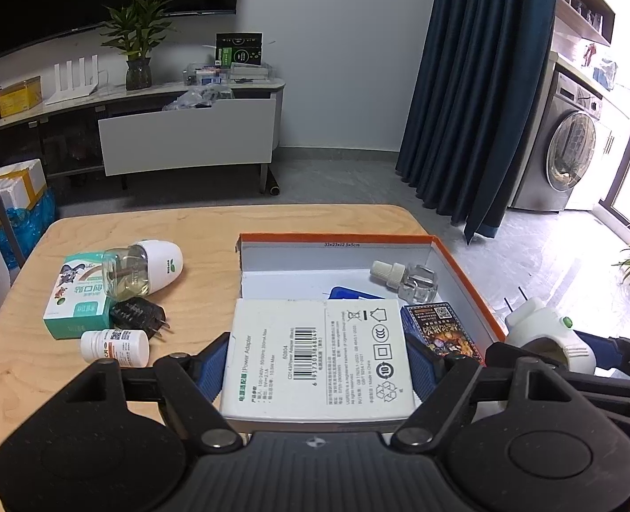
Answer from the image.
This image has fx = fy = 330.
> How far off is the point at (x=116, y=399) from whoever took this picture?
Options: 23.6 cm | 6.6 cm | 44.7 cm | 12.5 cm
6.6 cm
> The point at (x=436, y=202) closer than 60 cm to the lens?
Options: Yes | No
No
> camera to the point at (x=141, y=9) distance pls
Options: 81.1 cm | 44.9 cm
81.1 cm
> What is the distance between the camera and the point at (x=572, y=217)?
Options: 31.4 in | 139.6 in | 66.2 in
66.2 in
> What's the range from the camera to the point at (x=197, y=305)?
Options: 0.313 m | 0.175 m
0.313 m
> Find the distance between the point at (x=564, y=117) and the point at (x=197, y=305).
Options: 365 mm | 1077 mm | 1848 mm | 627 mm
1848 mm
